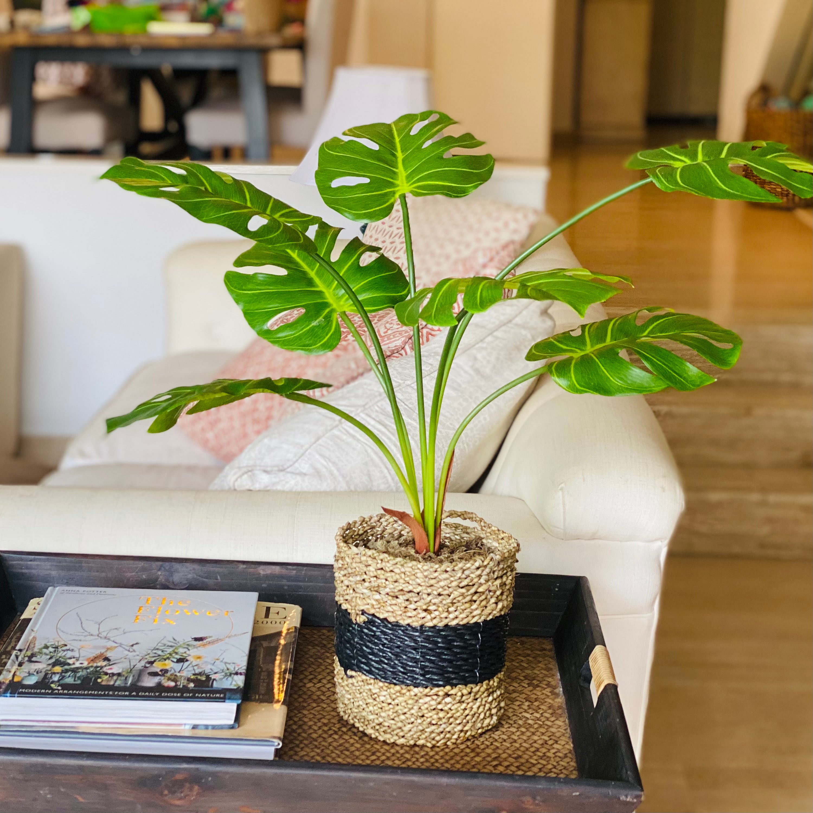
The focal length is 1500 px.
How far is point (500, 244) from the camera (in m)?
1.939
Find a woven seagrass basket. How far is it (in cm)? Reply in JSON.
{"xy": [422, 628], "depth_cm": 132.7}
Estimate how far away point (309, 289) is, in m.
1.374
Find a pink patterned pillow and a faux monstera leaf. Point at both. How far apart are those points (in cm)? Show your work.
Pink patterned pillow: pixel (434, 257), depth: about 212.8 cm
Faux monstera leaf: pixel (515, 286), depth: about 124.2 cm
Offset in the image plane: about 12.3 cm
Depth offset = 212.8 - 124.2 = 88.6 cm
Distance = sqrt(offset in the image plane^2 + depth offset^2) = sqrt(12.3^2 + 88.6^2) = 89.4 cm
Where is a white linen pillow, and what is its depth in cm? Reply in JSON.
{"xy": [359, 458], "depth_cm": 174.6}
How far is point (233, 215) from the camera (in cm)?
128.8
